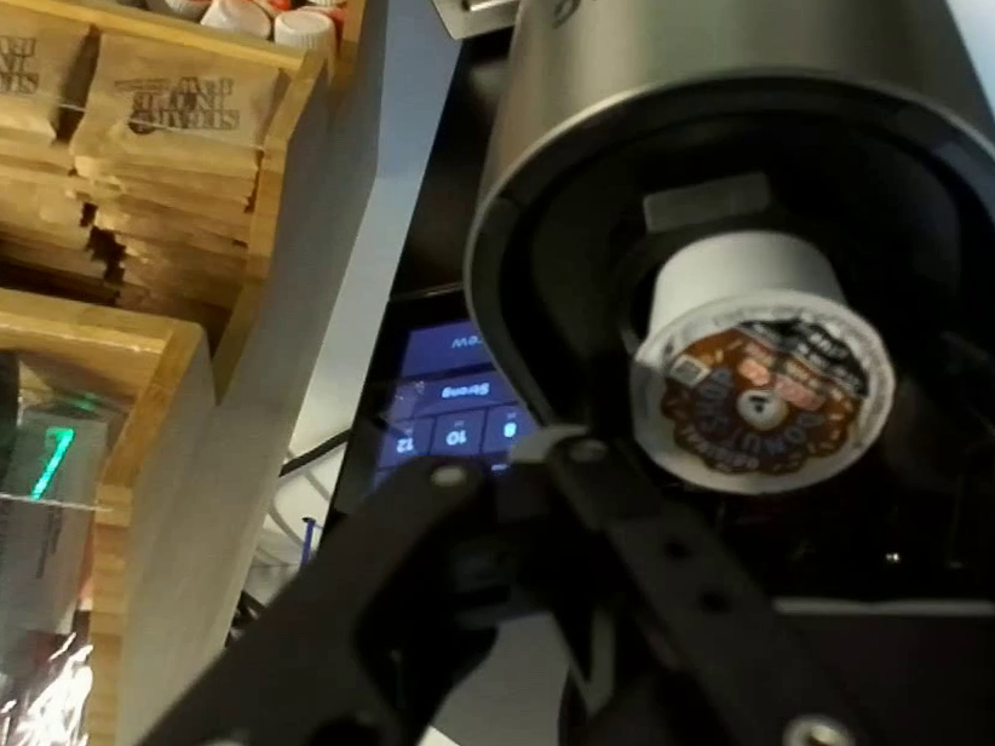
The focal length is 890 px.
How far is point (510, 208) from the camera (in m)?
0.173
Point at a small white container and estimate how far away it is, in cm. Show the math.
Position in the image: (311, 21)
Endpoints: (273, 26), (334, 32)
Apparent span = √((334 - 273)² + (32 - 26)²) = 61 px
Actual span ≈ 2.8 cm
Distance = focal length · actual span / apparent span = 890 · 2.8 / 61 = 40.9 cm
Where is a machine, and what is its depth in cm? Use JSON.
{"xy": [833, 568], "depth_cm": 21.1}
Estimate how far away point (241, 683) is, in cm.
8.2
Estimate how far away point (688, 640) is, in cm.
8.2
